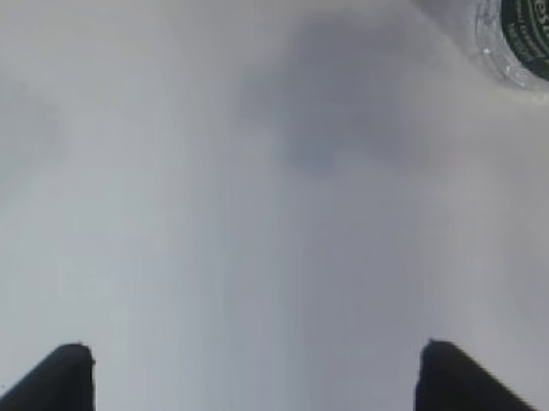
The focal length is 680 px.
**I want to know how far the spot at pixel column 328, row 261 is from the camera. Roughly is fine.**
Looks like 0.29 m.

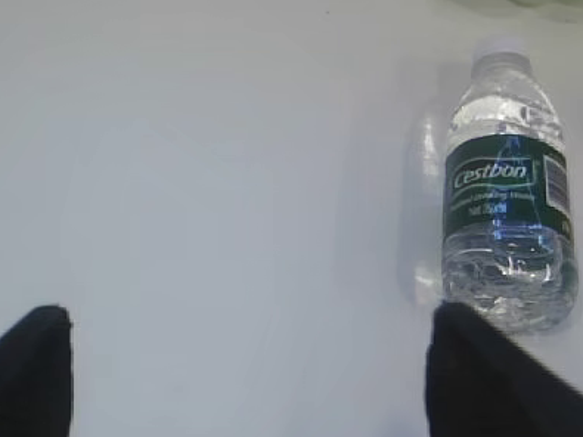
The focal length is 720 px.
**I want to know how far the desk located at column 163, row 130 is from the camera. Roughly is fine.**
Looks like 0.44 m.

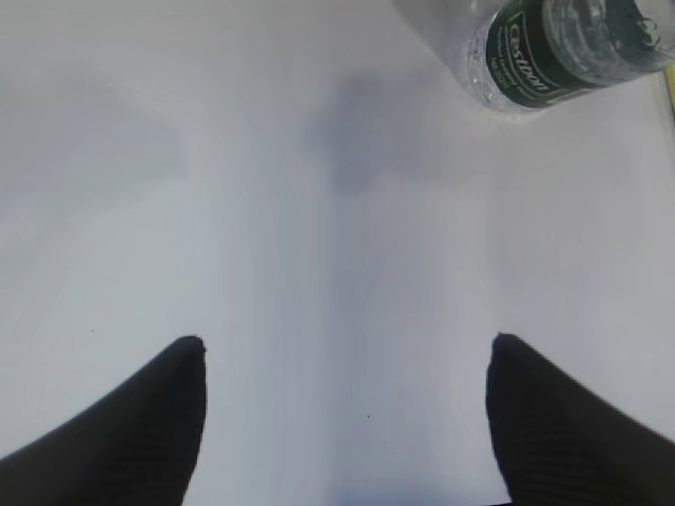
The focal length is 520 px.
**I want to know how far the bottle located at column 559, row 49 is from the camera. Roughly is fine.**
Looks like 0.22 m.

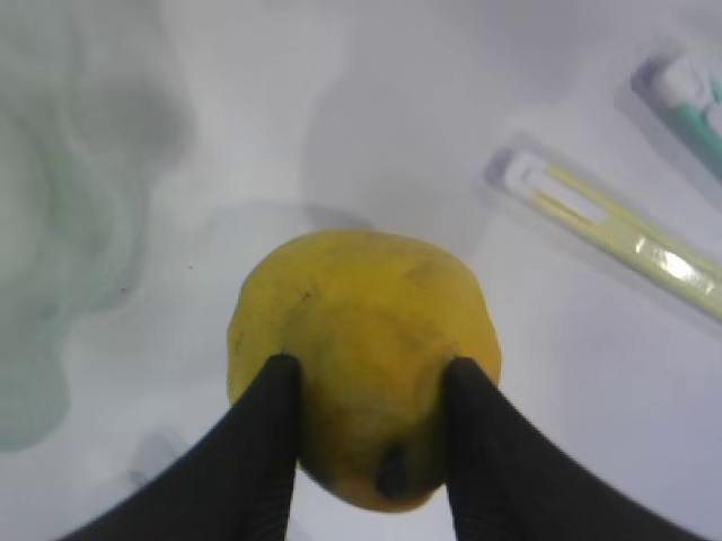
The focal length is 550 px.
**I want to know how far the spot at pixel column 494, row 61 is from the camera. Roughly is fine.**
Looks like 0.20 m.

